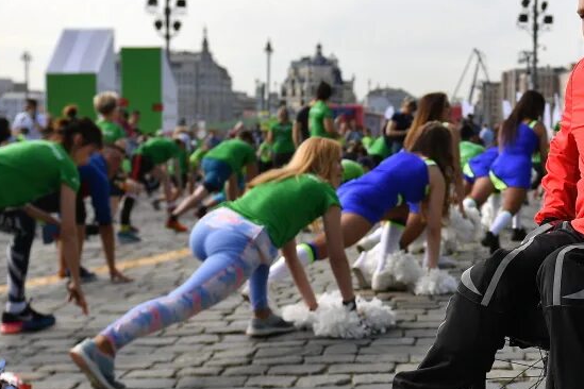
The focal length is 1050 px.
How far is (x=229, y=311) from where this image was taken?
26.4 ft

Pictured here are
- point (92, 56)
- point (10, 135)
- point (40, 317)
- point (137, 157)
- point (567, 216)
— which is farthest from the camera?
point (92, 56)

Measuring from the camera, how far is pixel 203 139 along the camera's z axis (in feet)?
99.6

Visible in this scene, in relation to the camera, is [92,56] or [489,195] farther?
[92,56]

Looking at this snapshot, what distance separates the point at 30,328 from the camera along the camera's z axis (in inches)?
298

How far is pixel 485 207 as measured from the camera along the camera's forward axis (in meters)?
12.9

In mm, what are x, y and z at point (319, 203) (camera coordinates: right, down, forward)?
(178, 57, 6683)

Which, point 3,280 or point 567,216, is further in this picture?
point 3,280

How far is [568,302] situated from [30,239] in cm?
610

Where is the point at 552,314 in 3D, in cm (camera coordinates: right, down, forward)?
(67, 31, 266)

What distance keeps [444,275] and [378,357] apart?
8.05 feet

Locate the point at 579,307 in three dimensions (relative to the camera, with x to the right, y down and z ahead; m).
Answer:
(0.73, 0.29, 2.62)

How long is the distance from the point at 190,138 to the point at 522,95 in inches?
722

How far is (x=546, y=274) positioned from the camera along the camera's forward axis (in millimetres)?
2723

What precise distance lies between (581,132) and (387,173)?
4.86 m

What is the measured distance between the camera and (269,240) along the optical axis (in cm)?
635

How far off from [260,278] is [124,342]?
1613mm

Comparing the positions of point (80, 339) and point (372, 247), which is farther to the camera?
point (372, 247)

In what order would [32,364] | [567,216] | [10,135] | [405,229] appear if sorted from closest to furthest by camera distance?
[567,216] < [32,364] < [405,229] < [10,135]

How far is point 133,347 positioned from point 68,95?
18.8 meters

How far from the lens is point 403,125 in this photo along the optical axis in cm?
1372

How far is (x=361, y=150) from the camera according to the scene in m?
21.2

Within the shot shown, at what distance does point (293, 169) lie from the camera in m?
6.79
